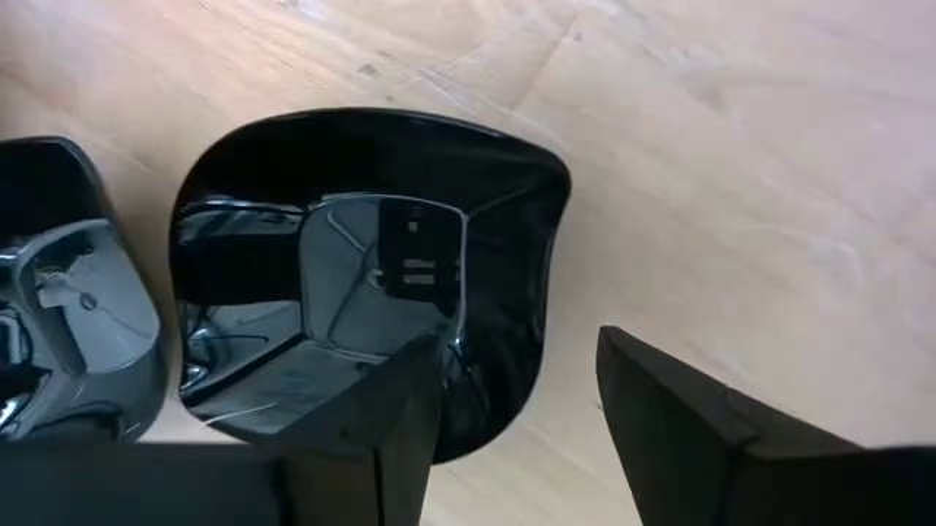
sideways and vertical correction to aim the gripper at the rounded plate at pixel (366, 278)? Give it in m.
Left by 0.03 m, up by 0.01 m
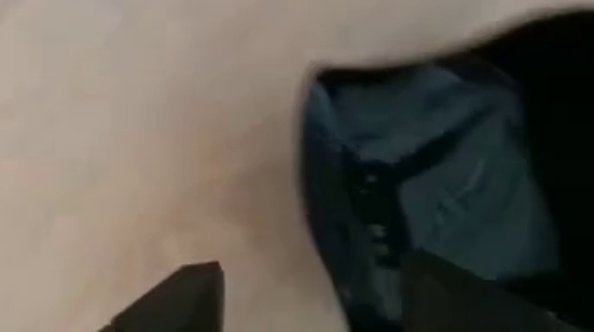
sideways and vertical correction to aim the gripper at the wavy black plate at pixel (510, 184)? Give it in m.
Right by 0.05 m, up by 0.01 m
